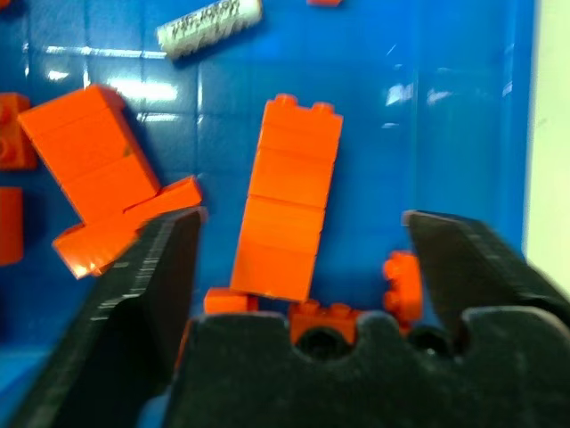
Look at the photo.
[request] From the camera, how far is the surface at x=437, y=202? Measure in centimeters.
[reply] around 16.4 centimeters
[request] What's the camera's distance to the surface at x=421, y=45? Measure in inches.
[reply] around 6.4 inches
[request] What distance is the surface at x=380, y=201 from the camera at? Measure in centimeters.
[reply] around 16.1 centimeters
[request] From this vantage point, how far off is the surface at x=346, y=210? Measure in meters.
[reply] around 0.159 meters
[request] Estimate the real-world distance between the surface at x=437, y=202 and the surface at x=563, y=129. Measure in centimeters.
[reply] around 7.4 centimeters
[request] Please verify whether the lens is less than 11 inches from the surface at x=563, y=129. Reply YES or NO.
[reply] YES
